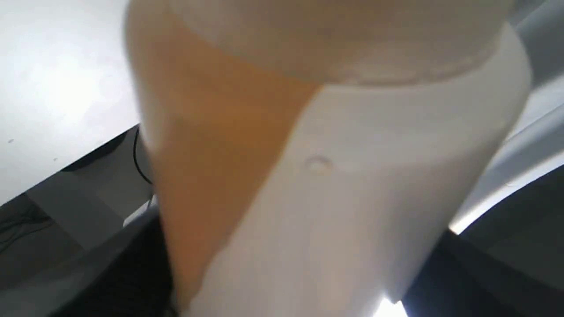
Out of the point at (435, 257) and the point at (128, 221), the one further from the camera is the point at (128, 221).
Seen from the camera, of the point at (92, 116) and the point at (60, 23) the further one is the point at (92, 116).
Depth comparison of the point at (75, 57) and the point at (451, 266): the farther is the point at (75, 57).
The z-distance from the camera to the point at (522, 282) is 7.4 cm.
